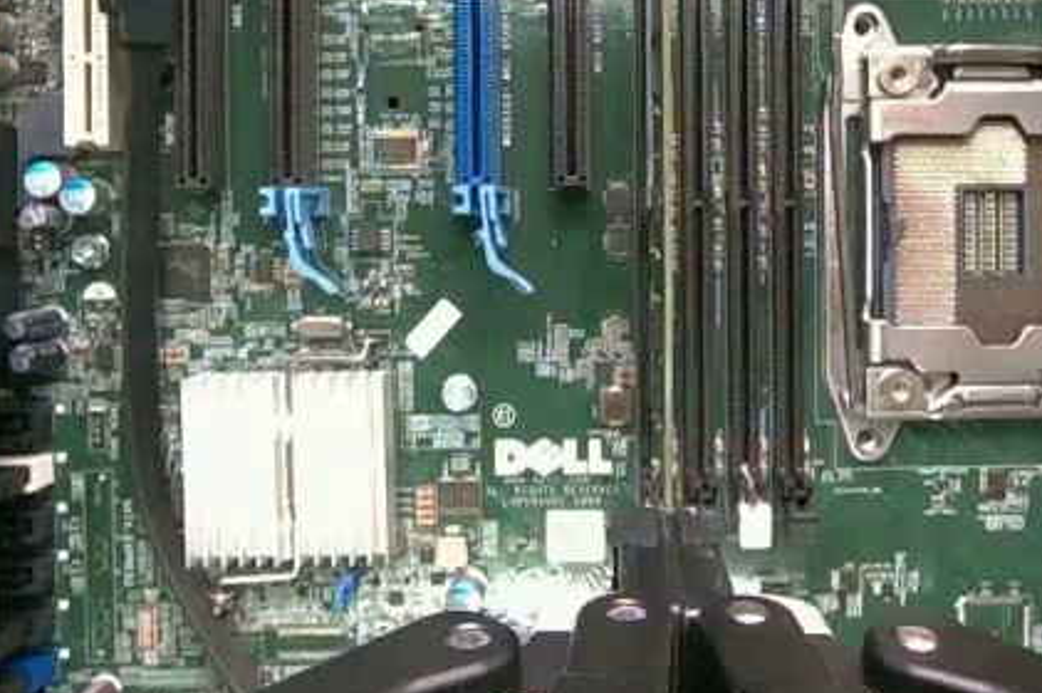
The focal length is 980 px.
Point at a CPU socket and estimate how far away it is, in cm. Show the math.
Location: (988, 223)
Edges: (986, 45), (994, 419)
Apparent size = √((994 − 986)² + (419 − 45)²) = 374 px
True size ≈ 8.4 cm
Depth = focal length × true size / apparent size = 980 × 8.4 / 374 = 22.0 cm
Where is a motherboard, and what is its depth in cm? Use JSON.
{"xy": [664, 120], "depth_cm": 21.8}
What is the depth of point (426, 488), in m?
0.220
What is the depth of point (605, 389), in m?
0.221
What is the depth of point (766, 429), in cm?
21.9
